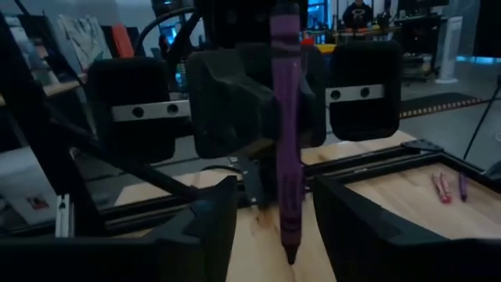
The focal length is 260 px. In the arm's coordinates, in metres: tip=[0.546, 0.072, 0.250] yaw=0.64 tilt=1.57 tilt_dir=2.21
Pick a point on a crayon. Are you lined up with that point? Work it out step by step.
Crayon: at (287, 157)
Where the gripper would land, going straight down: below the image
Gap right in the image ≈ 0.005 m
Gap up in the image ≈ -0.010 m (as if seen from straight overhead; perspective puts the point's pixel above the landing spot)
Image right, in the arm's axes = (cos(yaw), sin(yaw)) = (cos(0.64), sin(0.64)) = (0.802, 0.597)
Image up, in the arm's axes = (-sin(yaw), cos(yaw)) = (-0.597, 0.802)
Move = gap right × image right + gap up × image up = 0.005 × (0.802, 0.597) + (-0.010) × (-0.597, 0.802) = (0.010, -0.005) m
New position = tip + move = (0.546, 0.072) + (0.010, -0.005) = (0.556, 0.067) m
Length of the move = √(0.010² + (-0.005)²) = 0.011 m
Lined up (within 0.02 m)? 0.011 < 0.02, so yes
